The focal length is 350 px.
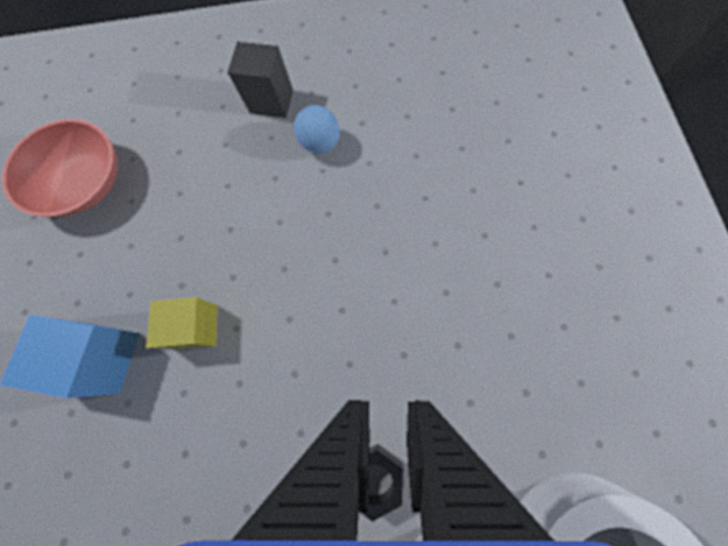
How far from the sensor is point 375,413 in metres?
0.272

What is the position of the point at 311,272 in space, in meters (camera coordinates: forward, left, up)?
(0.305, 0.044, 0.000)

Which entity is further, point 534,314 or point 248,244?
point 248,244

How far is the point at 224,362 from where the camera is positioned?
11.43 inches

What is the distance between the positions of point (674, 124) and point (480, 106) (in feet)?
0.595

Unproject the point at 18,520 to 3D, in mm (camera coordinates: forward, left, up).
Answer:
(272, 249, -180)

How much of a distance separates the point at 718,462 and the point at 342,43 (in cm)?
48.3

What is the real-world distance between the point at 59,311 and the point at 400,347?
286mm

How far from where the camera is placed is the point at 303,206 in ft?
1.056

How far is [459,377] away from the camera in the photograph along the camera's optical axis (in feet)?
0.898

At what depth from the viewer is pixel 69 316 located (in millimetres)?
310

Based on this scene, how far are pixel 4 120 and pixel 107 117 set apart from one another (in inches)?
4.03

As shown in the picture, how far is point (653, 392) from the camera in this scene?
0.853 ft

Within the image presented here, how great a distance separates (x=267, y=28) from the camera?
37.8 cm

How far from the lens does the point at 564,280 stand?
287mm
